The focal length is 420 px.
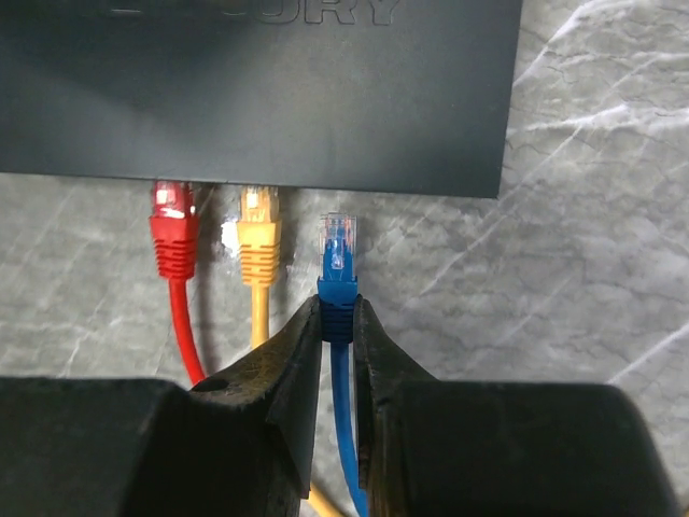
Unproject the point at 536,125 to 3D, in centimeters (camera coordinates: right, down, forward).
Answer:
(6.0, -4.3, 13.8)

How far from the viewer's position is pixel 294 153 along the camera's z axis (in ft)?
0.398

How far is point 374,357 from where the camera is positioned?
0.093m

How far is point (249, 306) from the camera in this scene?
0.161 meters

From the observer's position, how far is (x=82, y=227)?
15.9 cm

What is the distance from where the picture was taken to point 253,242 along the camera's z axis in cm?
13.7

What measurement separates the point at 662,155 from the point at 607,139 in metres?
0.019

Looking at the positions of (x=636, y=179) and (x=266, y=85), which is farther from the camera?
(x=636, y=179)

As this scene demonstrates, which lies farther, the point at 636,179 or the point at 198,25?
the point at 636,179

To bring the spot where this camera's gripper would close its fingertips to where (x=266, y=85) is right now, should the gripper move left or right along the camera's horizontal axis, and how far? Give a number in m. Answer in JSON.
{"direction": "left", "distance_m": 0.019}

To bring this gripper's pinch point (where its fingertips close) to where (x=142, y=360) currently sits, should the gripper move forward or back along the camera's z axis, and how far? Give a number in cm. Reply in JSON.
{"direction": "forward", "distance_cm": 2.1}

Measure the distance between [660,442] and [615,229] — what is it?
0.087m

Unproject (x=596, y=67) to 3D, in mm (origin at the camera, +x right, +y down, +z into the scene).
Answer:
(77, -60, 132)

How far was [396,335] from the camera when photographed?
0.159 metres

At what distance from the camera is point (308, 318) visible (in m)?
0.121

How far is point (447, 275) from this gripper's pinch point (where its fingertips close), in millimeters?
41

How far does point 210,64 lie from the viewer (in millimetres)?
117

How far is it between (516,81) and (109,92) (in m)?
0.124

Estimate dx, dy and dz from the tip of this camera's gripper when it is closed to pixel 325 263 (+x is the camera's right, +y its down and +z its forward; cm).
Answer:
(-0.3, -1.6, -1.2)

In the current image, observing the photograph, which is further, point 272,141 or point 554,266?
point 554,266

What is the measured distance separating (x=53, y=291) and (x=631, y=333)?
0.221 metres

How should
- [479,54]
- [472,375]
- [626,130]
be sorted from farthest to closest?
[472,375]
[626,130]
[479,54]

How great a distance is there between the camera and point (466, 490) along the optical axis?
29mm

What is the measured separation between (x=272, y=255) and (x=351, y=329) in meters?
0.036

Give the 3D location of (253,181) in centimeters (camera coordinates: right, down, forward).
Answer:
(-2.9, -2.2, 12.4)

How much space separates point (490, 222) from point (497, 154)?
34mm

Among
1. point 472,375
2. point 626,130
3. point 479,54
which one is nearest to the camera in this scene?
point 479,54
